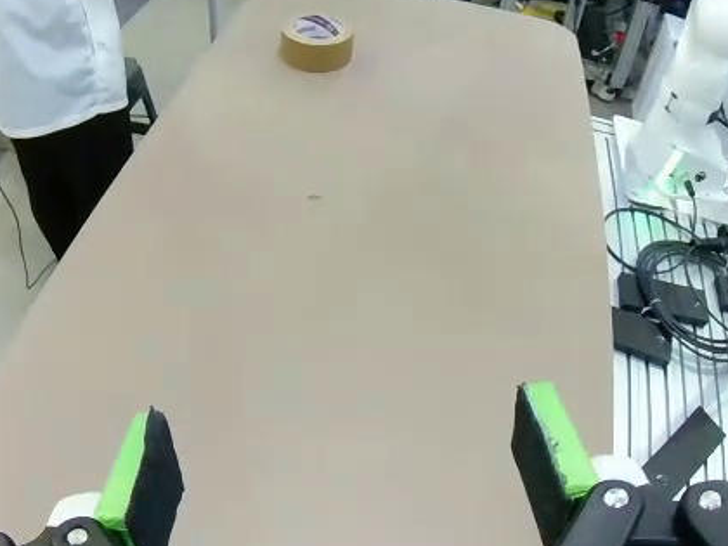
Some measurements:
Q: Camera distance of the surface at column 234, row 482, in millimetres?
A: Its depth is about 507 millimetres.
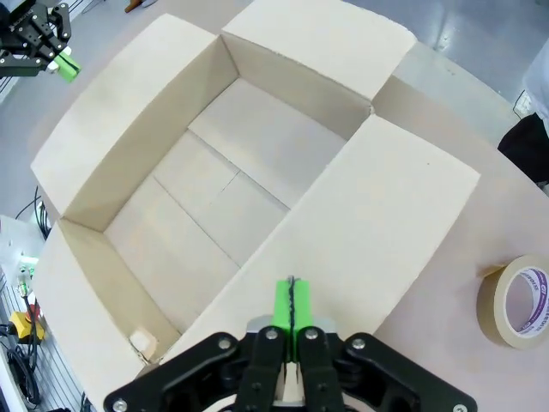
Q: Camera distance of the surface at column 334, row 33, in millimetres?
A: Its depth is about 321 millimetres.
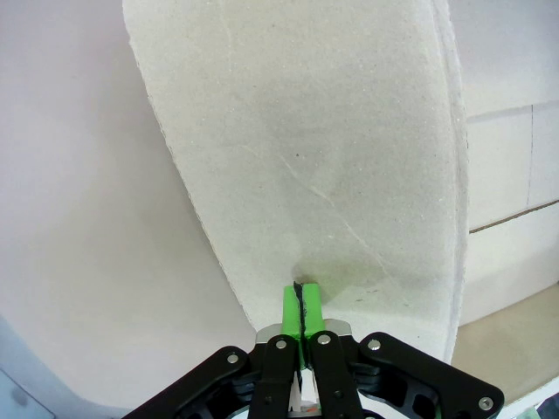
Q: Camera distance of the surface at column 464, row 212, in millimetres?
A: Its depth is about 106 millimetres.
